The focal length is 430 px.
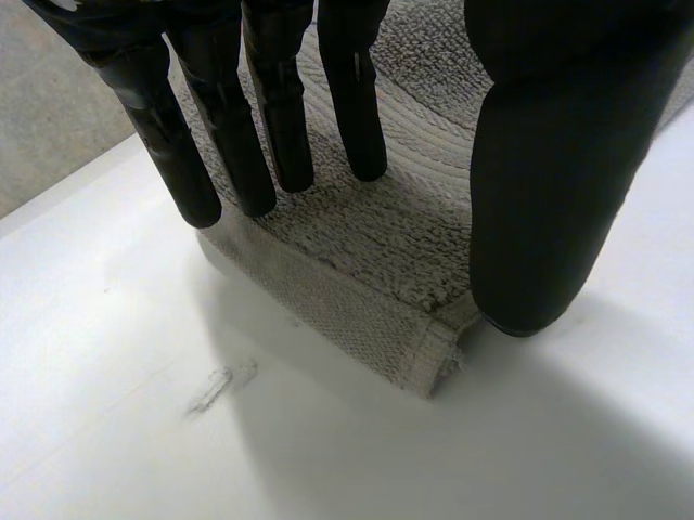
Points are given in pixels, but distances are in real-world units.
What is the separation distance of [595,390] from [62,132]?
2.179 ft

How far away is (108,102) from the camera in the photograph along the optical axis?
0.566 meters

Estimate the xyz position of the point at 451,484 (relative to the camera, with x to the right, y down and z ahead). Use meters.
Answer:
(0.022, 0.046, 0.088)

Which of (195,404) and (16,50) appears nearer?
(195,404)

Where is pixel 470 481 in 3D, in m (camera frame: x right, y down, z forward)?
(0.025, 0.045, 0.088)

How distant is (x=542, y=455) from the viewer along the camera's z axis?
0.087 m

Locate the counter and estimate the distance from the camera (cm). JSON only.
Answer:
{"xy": [164, 434], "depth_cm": 13.1}

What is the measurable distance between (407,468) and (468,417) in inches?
0.71

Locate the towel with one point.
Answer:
[369,261]

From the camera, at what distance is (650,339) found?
0.096 meters

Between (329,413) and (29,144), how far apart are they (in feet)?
2.049

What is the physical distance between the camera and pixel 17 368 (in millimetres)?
201

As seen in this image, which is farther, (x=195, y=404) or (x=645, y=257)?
(x=195, y=404)

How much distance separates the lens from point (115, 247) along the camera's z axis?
26.6 cm

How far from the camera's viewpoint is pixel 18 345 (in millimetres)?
221

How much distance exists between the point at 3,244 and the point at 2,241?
0.080 ft

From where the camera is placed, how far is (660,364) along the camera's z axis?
0.304 feet

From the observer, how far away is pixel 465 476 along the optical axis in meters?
0.089

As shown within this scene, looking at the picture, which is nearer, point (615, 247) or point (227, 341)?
point (615, 247)
